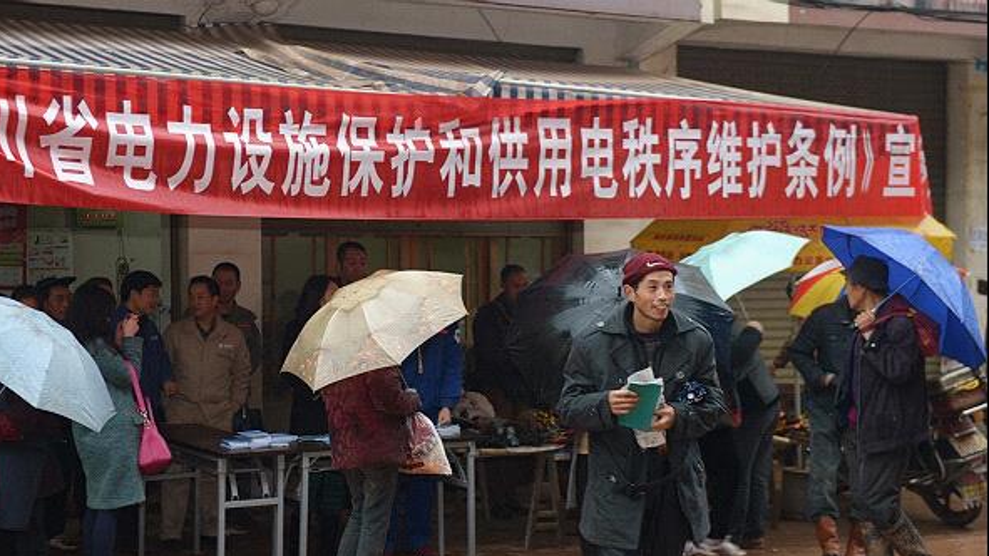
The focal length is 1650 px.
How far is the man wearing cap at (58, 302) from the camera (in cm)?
1014.8
